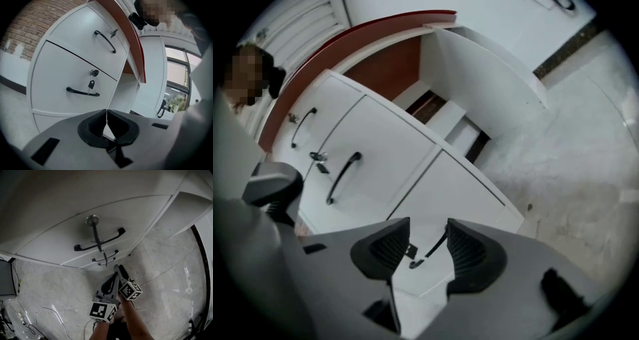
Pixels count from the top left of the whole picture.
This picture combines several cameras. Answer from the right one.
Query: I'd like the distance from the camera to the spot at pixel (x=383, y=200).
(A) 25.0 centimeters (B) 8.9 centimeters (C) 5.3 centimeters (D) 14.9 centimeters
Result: D
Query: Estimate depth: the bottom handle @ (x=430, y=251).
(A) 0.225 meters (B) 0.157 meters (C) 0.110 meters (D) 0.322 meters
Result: B
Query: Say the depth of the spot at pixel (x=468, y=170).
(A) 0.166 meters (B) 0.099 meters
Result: A
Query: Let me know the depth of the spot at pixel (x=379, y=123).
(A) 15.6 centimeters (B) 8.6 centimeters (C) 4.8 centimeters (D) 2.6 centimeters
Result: A
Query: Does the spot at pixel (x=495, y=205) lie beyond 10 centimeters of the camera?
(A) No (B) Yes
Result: B
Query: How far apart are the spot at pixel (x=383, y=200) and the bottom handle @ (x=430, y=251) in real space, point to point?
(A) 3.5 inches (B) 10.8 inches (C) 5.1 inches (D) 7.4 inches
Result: C
